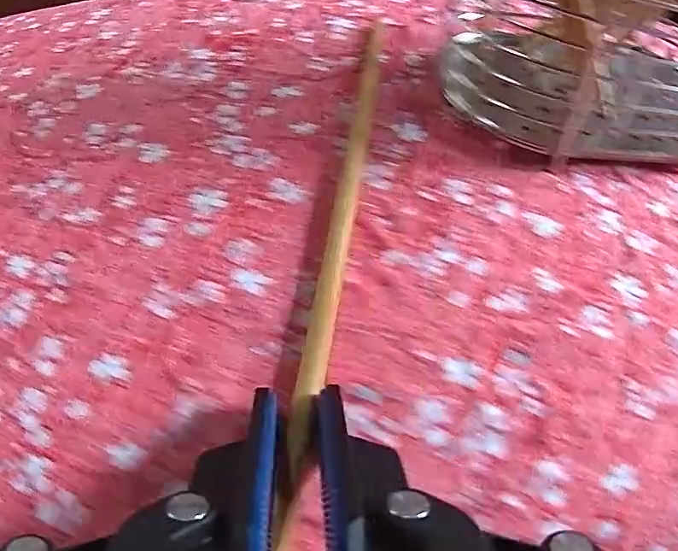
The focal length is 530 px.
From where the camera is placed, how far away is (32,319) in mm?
139

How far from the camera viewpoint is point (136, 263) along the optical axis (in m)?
0.15

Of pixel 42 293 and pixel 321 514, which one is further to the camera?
pixel 42 293

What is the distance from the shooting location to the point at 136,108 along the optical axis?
19.7cm

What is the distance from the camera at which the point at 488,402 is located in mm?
130

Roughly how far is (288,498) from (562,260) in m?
0.11

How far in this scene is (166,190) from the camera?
17.0cm

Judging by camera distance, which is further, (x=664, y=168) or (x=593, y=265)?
(x=664, y=168)

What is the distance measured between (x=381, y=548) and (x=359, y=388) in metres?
0.06

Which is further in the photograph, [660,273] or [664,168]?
[664,168]

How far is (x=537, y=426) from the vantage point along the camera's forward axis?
0.13 meters

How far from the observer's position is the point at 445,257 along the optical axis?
157mm

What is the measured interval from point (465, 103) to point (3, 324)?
0.18 meters

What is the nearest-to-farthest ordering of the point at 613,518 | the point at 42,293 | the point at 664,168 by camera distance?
the point at 613,518
the point at 42,293
the point at 664,168

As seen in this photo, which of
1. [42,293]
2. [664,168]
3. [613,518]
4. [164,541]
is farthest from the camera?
[664,168]

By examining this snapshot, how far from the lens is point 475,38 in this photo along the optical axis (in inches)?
8.45

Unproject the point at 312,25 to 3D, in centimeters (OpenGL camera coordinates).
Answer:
(-1.2, 12.2, -23.7)

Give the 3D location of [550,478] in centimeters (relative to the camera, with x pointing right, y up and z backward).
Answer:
(5.4, -5.1, -11.8)

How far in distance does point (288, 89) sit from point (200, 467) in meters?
0.16

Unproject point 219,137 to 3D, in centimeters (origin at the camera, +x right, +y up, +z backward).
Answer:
(-4.4, 5.1, -18.7)

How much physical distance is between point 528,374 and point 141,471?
10.3cm

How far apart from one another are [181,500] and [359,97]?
0.17 m

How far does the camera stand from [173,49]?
224mm
